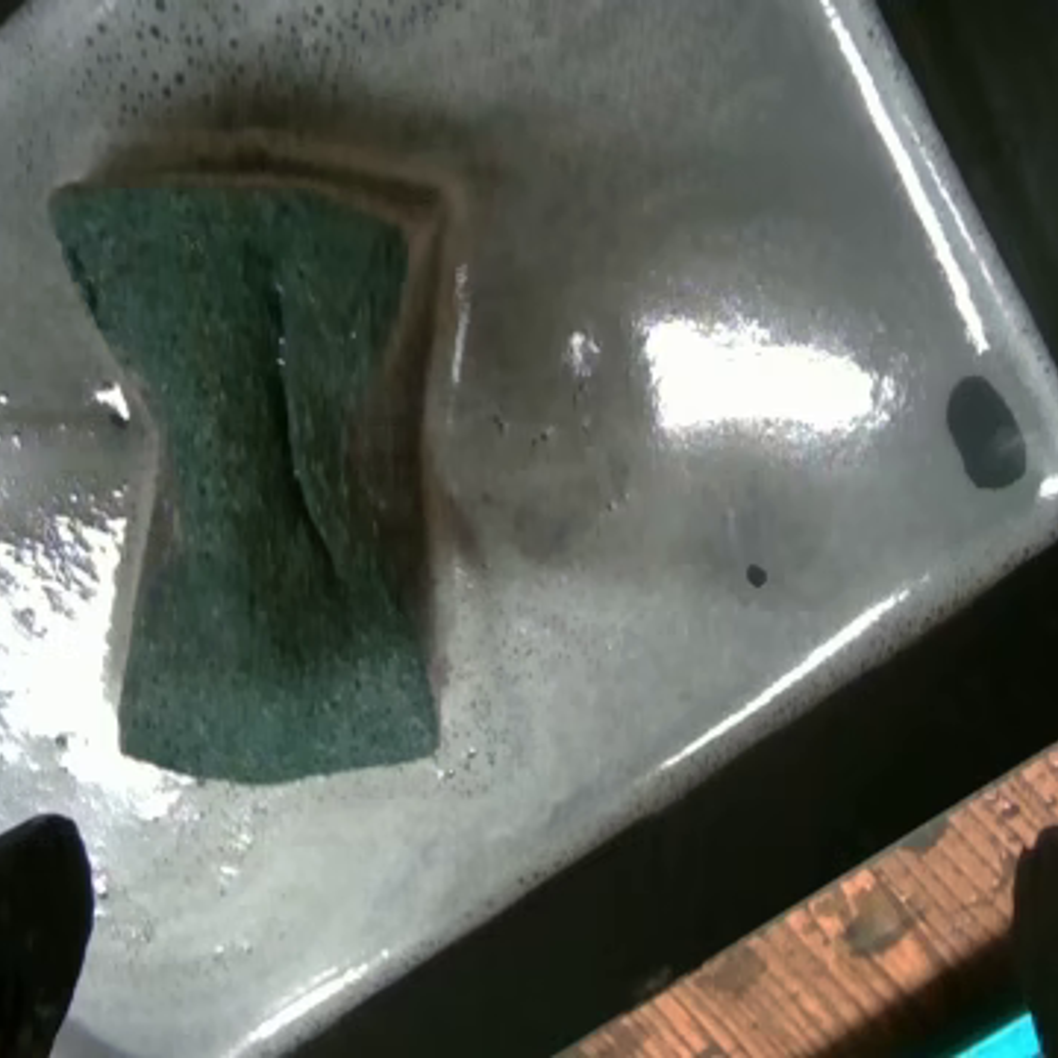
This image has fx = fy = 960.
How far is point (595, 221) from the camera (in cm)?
15.2
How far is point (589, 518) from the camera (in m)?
0.171
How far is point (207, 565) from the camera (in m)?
0.138
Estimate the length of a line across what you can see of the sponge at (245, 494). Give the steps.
Real size ≈ 8.9 cm
Opposite edges: (226, 183), (263, 781)
Size in pixels = √((263 − 226)² + (781 − 183)²) = 599 px
